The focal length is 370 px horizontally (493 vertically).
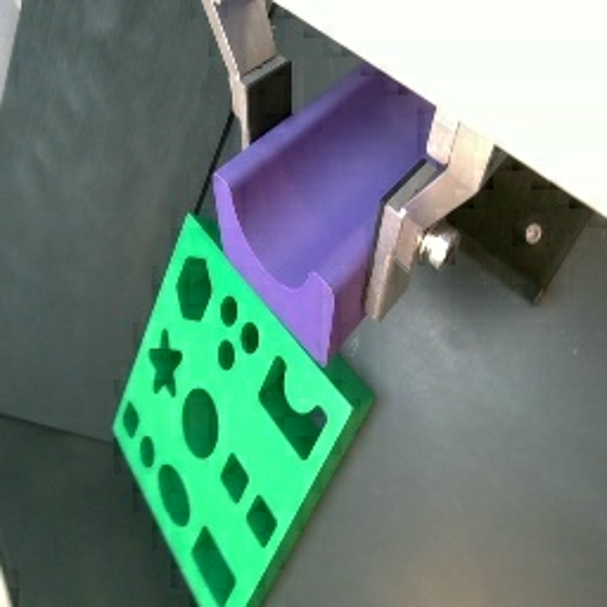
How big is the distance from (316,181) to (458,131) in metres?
0.070

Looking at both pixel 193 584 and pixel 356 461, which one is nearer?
pixel 356 461

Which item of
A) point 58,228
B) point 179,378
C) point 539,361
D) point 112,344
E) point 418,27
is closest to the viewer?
point 418,27

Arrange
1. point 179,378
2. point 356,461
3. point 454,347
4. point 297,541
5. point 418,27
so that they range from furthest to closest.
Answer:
point 179,378
point 297,541
point 356,461
point 454,347
point 418,27

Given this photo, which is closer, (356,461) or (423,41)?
(423,41)

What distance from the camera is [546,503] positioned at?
25.7cm

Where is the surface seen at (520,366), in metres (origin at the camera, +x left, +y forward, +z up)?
(-0.163, 0.267, -0.033)

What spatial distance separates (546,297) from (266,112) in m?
0.224

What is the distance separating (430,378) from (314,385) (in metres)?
0.095

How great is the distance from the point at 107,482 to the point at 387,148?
49.0cm

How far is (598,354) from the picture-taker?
9.59 inches

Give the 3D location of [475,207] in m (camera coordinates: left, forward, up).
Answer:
(-0.134, 0.277, 0.056)

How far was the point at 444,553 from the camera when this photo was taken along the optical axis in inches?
11.50

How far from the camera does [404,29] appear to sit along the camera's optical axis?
0.250 feet

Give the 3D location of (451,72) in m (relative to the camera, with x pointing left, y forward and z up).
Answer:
(-0.031, 0.073, 0.035)

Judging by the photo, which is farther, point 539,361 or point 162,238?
point 162,238

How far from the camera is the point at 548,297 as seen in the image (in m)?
0.259

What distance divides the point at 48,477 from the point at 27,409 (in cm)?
7.9

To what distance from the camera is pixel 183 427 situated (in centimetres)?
38.6

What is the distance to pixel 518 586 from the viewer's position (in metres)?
0.265

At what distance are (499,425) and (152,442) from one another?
1.184 ft

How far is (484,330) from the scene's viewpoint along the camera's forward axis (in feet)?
0.920

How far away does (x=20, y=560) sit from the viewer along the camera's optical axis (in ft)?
1.319
